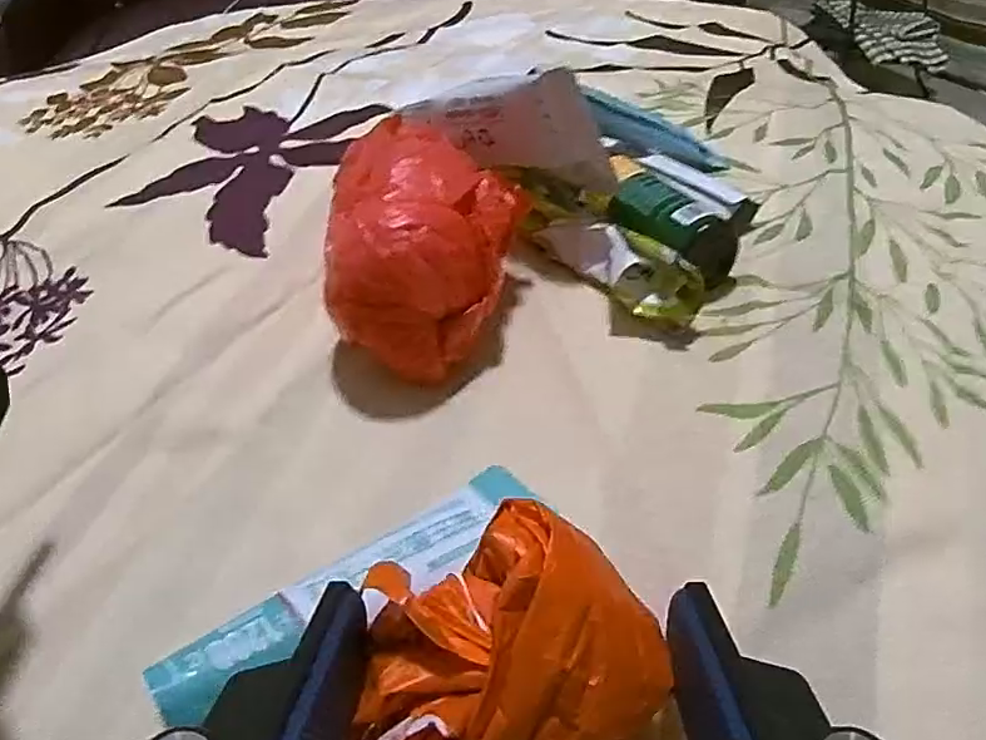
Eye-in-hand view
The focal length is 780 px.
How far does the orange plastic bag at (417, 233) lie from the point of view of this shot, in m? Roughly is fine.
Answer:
0.18 m
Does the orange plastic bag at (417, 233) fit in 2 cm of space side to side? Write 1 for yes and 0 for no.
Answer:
0
